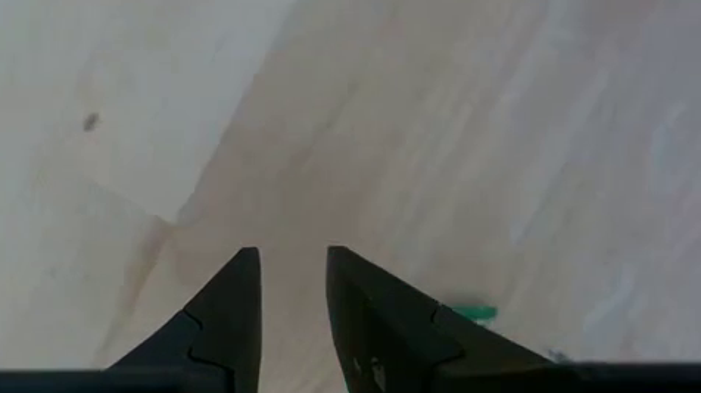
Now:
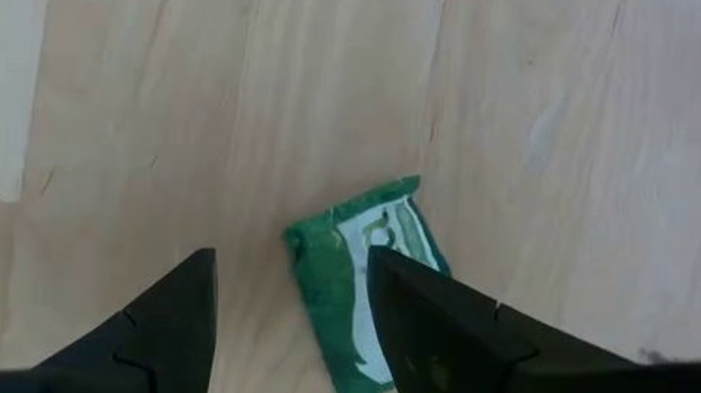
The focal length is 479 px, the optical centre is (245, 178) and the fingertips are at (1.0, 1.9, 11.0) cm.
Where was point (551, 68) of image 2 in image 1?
[625, 270]
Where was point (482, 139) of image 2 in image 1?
[550, 300]
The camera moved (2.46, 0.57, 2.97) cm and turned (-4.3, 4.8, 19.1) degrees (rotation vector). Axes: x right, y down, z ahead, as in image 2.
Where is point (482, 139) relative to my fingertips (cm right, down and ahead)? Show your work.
Match in image 1: (550, 300)
Lens distortion: small, but the point shifts too little to triangulate reliably
Estimated depth: about 12.1 cm
Right of the camera = (x - centre x) * depth / focal length = (482 - 245) * 12.1 / 479 = 6.0 cm
Down from the camera = (y - centre y) * depth / focal length = (139 - 178) * 12.1 / 479 = -1.0 cm
From the fingertips = (right, down, depth) - fingertips = (6.0, -1.0, 12.1) - (1.0, 1.9, 11.0) = (5.0, -2.9, 1.1) cm
Would closing now pinch that exact spot? no
